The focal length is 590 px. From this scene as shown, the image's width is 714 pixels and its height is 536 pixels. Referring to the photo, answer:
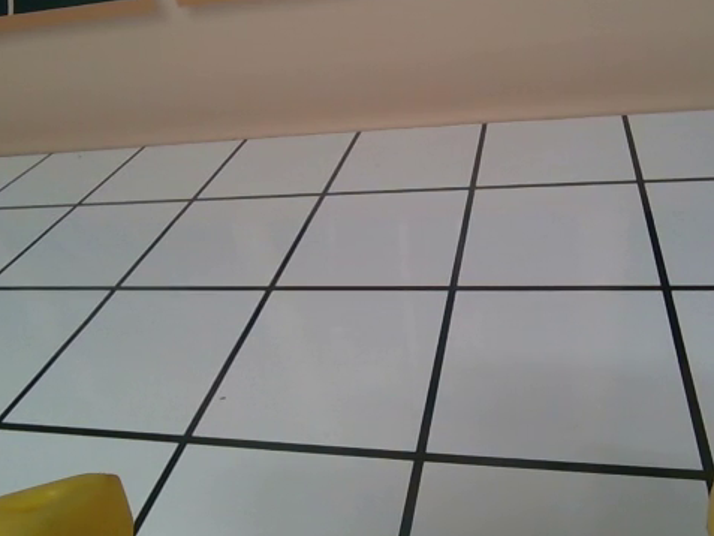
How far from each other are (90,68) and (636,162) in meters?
0.47

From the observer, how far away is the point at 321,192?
1.326 feet

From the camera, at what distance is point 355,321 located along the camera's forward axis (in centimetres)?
28.8

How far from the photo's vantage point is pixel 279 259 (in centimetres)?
34.7

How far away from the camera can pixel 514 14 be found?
0.42m

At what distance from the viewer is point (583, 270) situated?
0.28 meters

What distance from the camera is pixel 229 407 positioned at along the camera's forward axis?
0.26 metres

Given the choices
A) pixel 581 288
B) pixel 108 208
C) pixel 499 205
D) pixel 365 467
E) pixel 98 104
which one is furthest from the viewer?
pixel 98 104

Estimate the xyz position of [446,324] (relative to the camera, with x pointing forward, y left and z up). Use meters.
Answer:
(0.273, -0.042, -0.026)

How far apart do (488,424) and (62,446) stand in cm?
18.2

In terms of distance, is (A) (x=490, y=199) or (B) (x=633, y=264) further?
(A) (x=490, y=199)

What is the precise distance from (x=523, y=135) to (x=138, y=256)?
10.70 inches

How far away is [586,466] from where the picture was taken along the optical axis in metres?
0.20

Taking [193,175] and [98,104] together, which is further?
[98,104]

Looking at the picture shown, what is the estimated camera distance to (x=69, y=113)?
582mm

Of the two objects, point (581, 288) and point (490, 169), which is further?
point (490, 169)

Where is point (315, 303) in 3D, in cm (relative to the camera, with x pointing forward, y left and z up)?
(30.6, 2.1, -1.8)

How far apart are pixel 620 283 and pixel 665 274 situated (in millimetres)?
22

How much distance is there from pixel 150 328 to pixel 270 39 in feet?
0.91

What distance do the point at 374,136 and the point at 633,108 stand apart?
0.20 m

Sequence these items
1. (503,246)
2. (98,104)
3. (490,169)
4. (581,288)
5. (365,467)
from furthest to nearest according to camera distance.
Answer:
1. (98,104)
2. (490,169)
3. (503,246)
4. (581,288)
5. (365,467)

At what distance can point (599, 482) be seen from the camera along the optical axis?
0.19 metres

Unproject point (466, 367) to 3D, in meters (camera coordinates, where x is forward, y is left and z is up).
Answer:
(0.249, -0.047, -0.042)
